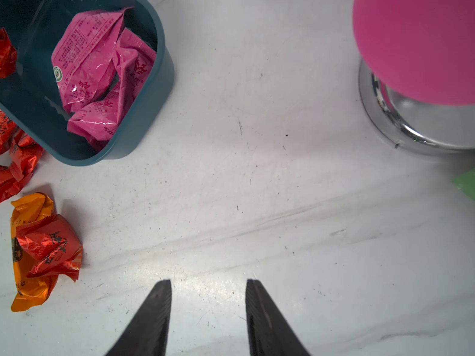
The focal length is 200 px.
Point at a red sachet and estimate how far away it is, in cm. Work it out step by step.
Pixel: (47, 239)
Endpoints: (43, 219), (57, 274)
Size in pixels = sqrt((57 - 43)^2 + (274 - 219)^2) = 57 px
Real size: about 6.5 cm
Distance from the camera = focal length * real size / size in pixels = 200 * 6.5 / 57 = 22.8 cm
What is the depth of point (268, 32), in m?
0.227
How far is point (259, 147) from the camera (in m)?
0.228
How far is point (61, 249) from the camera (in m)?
0.236
